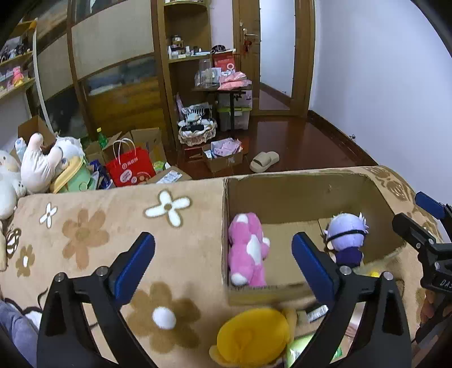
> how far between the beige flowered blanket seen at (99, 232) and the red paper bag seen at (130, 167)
568 millimetres
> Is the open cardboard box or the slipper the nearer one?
the open cardboard box
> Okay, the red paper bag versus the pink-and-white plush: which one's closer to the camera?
the pink-and-white plush
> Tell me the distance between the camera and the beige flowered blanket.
286 millimetres
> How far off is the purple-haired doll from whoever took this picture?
208 millimetres
